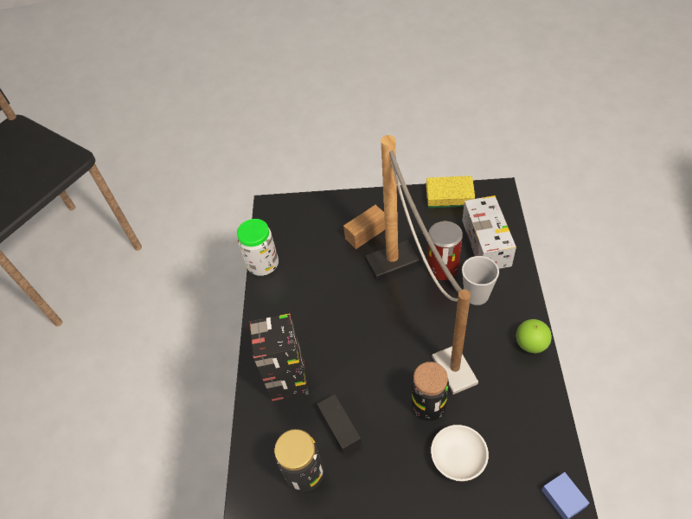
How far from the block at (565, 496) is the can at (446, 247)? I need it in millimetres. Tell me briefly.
Straight line: 480 mm.
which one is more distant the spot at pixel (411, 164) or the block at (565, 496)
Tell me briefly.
The spot at pixel (411, 164), I'd say.
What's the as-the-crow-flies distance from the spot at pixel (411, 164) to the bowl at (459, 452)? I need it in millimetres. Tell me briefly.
Roughly 1533 mm in a straight line.
